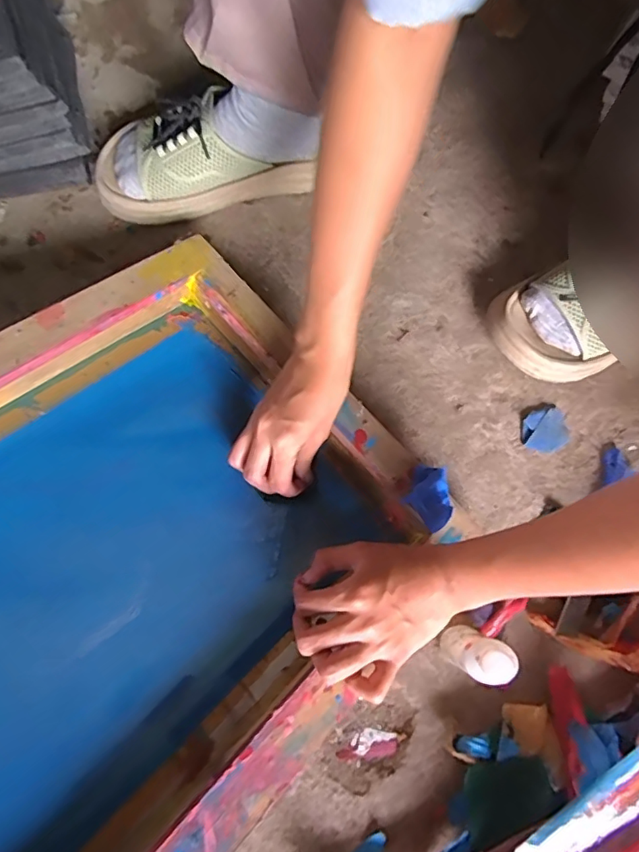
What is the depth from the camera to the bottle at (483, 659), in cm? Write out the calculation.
Edges: (439, 637), (517, 674)
True size across the line of sight: about 6.8 cm
Size in the image = sqrt((517 - 439)^2 + (674 - 637)^2) = 86 px
Focal length: about 520 px
Distance = focal length * true size / size in the image = 520 * 6.8 / 86 = 41.1 cm
